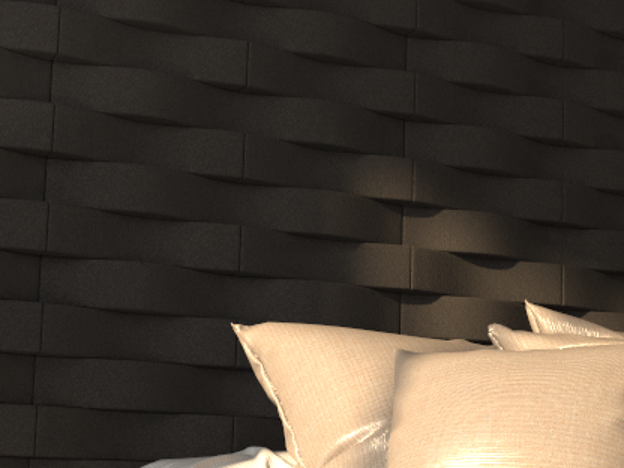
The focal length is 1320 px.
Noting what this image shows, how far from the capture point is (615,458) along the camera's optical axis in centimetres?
173

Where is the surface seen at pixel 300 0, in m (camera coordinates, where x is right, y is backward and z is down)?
(-0.02, -2.95, -0.51)

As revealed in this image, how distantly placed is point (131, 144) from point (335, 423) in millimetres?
881

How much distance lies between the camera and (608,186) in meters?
3.18

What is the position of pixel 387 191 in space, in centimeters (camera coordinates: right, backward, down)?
(17, -293, -9)

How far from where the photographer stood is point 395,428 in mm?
1966

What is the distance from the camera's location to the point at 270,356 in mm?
2300

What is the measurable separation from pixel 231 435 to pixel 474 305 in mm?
652

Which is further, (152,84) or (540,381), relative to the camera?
(152,84)

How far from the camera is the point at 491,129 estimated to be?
306cm

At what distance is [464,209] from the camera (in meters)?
3.03

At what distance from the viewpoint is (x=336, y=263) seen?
2.88 metres

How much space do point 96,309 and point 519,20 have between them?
125 centimetres

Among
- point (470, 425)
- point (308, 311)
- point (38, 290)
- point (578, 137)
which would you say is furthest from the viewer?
point (578, 137)

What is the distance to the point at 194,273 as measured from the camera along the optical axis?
2738 millimetres

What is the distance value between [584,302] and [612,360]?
1.25 metres

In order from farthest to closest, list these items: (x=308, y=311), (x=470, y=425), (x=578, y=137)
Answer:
(x=578, y=137), (x=308, y=311), (x=470, y=425)

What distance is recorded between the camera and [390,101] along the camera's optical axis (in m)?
2.98

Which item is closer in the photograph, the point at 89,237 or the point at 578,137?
the point at 89,237

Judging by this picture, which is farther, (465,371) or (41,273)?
(41,273)

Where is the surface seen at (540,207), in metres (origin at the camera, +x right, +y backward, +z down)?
(0.54, -3.09, -0.06)

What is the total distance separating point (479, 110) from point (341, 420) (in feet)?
3.89

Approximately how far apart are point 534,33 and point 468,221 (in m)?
0.51
